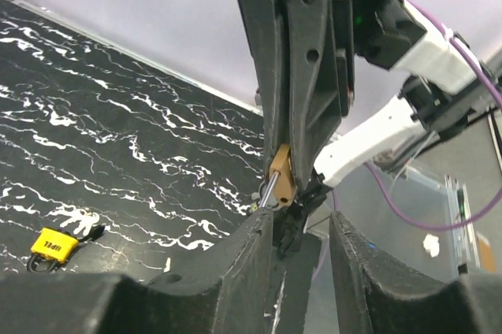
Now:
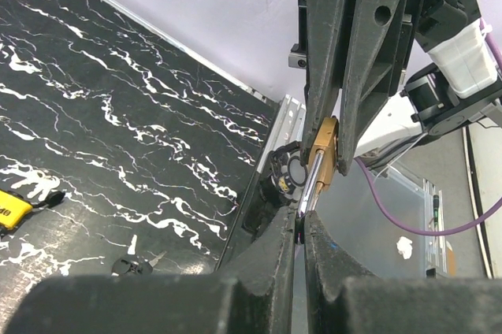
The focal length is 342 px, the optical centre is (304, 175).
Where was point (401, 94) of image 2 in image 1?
[398, 96]
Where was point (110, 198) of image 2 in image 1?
[144, 227]
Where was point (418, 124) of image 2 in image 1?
[418, 122]
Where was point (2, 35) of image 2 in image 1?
[42, 97]
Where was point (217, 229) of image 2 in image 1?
hidden
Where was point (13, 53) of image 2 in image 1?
[52, 110]
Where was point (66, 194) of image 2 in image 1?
[106, 228]
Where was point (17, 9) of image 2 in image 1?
[52, 73]
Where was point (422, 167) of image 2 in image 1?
[449, 164]
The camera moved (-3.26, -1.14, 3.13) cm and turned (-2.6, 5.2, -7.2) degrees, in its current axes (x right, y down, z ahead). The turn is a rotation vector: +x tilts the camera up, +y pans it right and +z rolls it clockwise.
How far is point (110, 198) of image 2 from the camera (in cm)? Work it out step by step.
Match in image 1: (144, 227)
Lens distortion: small
Without the rotation = (144, 227) rotated by (2.6, -5.2, 7.2) degrees = (101, 190)
Parallax in x = 101 - 110 = -9 px, too small to triangulate
Depth ≈ 52.1 cm
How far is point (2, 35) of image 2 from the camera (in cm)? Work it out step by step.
Match in image 1: (42, 97)
Lens distortion: small
Without the rotation = (42, 97) rotated by (2.6, -5.2, 7.2) degrees = (-1, 36)
Parallax in x = -1 - 2 = -3 px, too small to triangulate
Depth ≈ 54.2 cm
